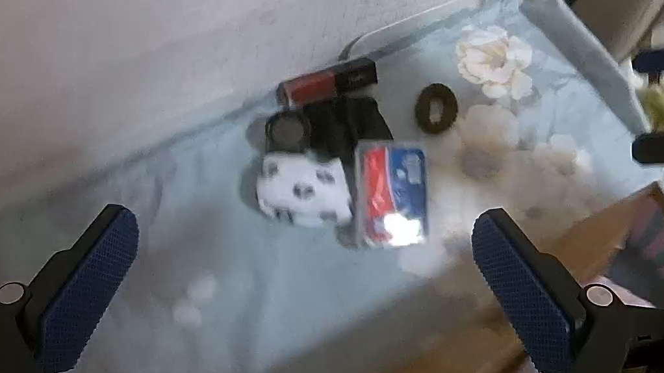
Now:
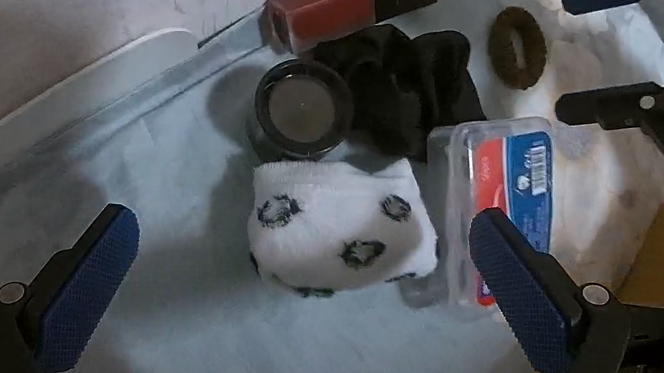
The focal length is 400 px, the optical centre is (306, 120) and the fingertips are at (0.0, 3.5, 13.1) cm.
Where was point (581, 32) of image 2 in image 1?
[502, 97]
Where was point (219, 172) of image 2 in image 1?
[248, 164]
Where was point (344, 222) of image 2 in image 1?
[297, 177]
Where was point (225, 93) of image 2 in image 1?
[256, 127]
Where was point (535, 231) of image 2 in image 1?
[413, 205]
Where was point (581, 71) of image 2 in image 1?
[494, 124]
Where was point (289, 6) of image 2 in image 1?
[290, 85]
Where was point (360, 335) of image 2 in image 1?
[312, 258]
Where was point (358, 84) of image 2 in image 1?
[316, 121]
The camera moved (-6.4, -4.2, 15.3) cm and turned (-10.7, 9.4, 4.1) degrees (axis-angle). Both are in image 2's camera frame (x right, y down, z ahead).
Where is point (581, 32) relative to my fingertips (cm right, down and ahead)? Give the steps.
Match in image 1: (502, 97)
Lens distortion: too large to triangulate
Estimated depth ~ 22.6 cm
Right of the camera ~ 19.2 cm
Down from the camera ~ -6.2 cm
From the fingertips = (right, down, depth) - fingertips = (19.2, -6.2, 22.6) - (0.0, 3.5, 13.1) = (19.2, -9.7, 9.5) cm
If I closed now, would that point be between the fingertips? no
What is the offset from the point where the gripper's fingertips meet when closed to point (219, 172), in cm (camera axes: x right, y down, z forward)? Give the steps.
Match in image 1: (248, 164)
Lens distortion: small
Corrected for the turn = (248, 164) rotated by (10.7, -9.4, -4.1) degrees = (180, 96)
Disparity in y = 96 - 172 = -76 px
Pixels from centre = 96 - 120 = -24 px
Depth = (focal length * move down - pixels from centre * move ahead) / disparity = (400 * (-4.2) - (-24) * 15.3) / (-76) = (-1680 - (-367.2)) / (-76) = -1312.8 / (-76) = 17.3 cm
Right of the camera = (x - centre x) * depth / focal length = (219 - 306) * 17.3 / 400 = -3.8 cm
Down from the camera = (y - centre y) * depth / focal length = (172 - 120) * 17.3 / 400 = 2.2 cm
From the fingertips = (right, down, depth) - fingertips = (-3.8, 2.2, 17.3) - (0.0, 3.5, 13.1) = (-3.8, -1.3, 4.2) cm
If I closed now, would that point be between the fingertips? no
